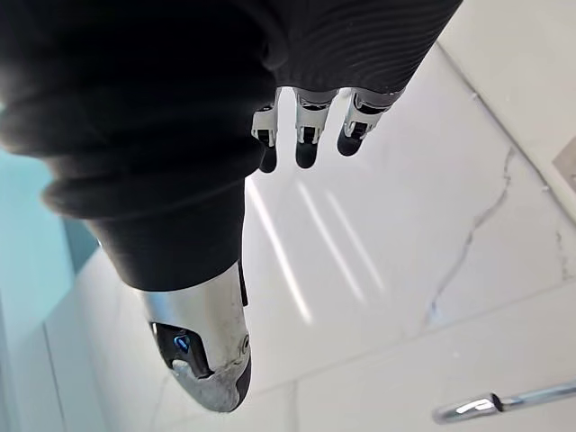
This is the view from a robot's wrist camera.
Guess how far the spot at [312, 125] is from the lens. I'd say 5.9 inches.
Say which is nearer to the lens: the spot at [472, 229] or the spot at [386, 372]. The spot at [472, 229], by the look of it.
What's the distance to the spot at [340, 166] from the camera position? Roughly 26.1 inches.
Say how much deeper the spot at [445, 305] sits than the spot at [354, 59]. Roughly 18.5 inches.
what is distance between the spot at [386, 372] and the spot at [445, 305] Roughly 7.8 inches.
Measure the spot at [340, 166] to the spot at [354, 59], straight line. The distance is about 24.2 inches.
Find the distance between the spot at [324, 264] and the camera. The depth is 27.0 inches.
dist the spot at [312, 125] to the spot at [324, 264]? approx 22.2 inches
